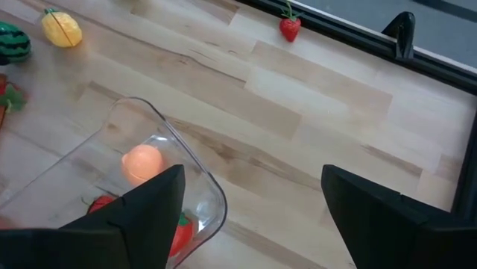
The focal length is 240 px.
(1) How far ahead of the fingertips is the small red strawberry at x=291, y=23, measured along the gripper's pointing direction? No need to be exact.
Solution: 0.30 m
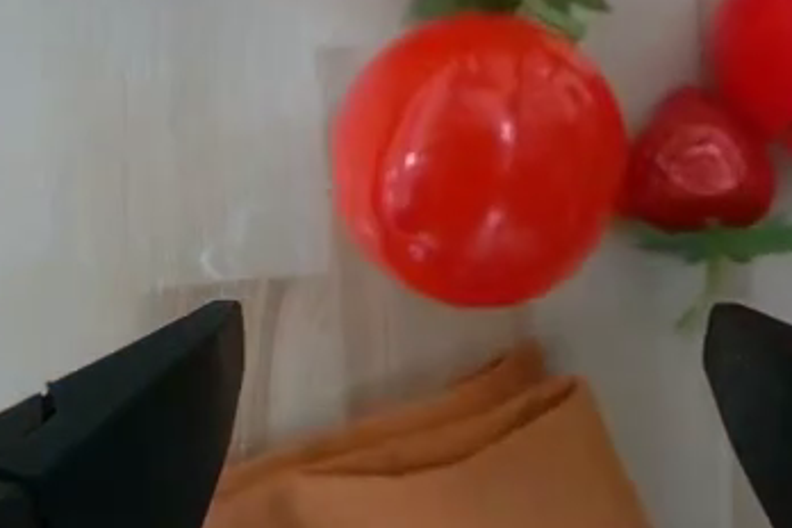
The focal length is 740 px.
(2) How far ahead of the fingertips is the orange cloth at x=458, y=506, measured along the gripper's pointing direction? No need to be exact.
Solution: 0.02 m
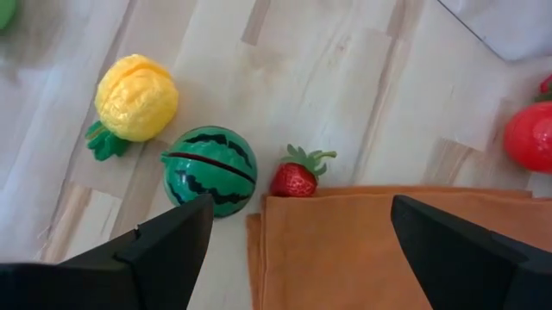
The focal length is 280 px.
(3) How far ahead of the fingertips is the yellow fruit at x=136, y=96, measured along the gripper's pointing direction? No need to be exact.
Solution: 0.08 m
